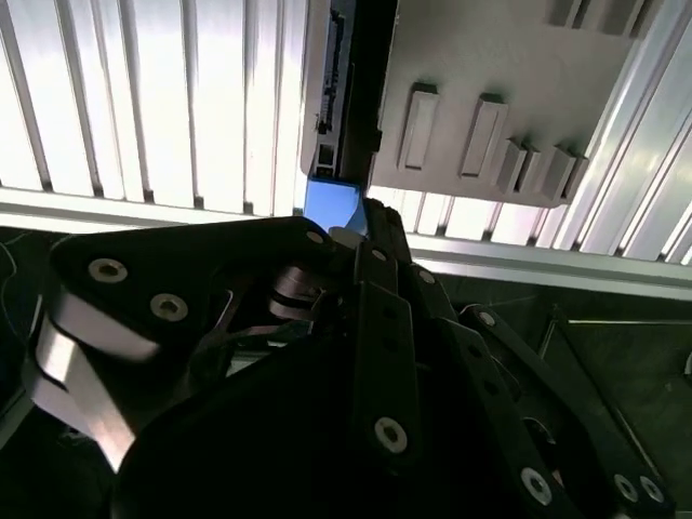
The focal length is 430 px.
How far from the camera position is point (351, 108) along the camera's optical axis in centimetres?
15.4

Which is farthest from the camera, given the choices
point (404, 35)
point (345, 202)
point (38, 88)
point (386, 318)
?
point (38, 88)

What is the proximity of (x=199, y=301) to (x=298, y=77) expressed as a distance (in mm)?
253

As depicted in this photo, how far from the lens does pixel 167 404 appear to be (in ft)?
0.237

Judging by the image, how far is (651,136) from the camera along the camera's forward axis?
1.022ft

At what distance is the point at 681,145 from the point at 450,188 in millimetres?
173

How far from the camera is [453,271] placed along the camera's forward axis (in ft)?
1.235

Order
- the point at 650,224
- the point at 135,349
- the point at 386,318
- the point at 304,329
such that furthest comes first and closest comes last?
the point at 650,224 > the point at 304,329 > the point at 386,318 > the point at 135,349

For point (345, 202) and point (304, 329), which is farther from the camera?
point (345, 202)

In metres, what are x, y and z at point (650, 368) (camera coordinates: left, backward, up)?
(-1.010, -1.400, -0.368)

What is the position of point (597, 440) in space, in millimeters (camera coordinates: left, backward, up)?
(-53, -89, -38)

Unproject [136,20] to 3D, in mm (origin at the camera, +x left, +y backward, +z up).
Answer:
(136, -275, 154)

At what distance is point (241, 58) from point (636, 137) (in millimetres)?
289

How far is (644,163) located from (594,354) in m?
1.238

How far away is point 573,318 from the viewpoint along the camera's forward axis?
1.265m

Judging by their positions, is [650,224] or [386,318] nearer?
[386,318]

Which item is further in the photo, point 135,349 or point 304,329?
point 304,329

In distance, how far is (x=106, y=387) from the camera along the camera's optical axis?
0.070 m

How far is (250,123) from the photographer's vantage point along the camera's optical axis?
31.1cm

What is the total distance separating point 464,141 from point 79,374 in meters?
0.287

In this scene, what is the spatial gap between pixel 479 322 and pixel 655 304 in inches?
58.86

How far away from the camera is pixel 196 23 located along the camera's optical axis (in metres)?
0.276

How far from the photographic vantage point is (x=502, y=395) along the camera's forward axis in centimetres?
8.4
